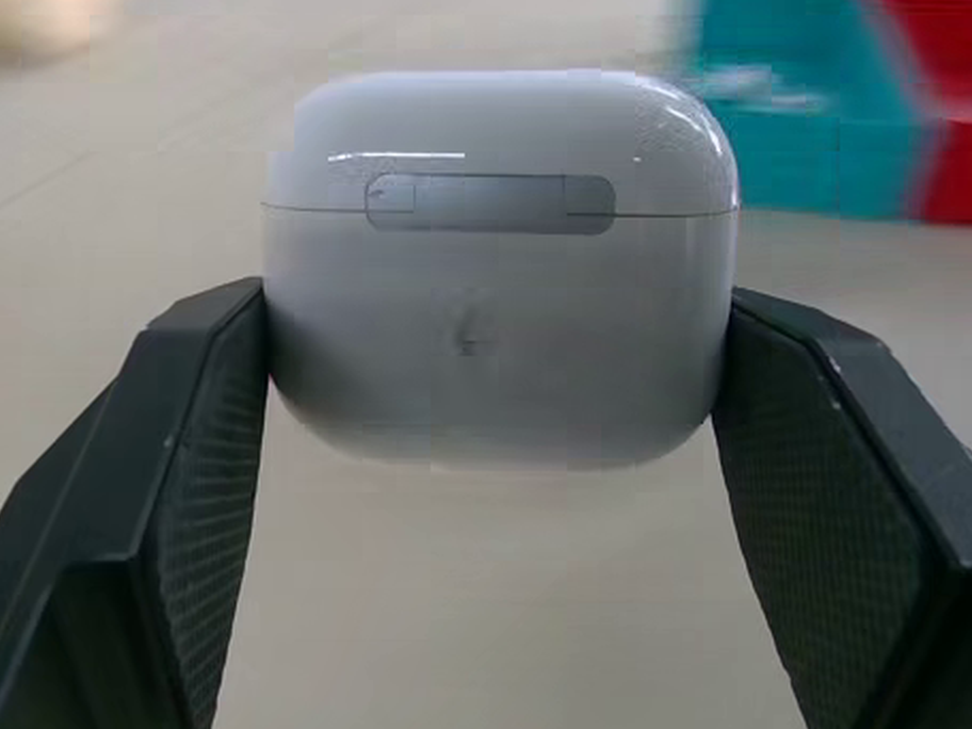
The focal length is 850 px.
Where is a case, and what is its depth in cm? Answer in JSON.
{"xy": [497, 267], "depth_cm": 8.9}
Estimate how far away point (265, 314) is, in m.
0.097
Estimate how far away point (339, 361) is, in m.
0.093
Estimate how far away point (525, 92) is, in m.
0.089
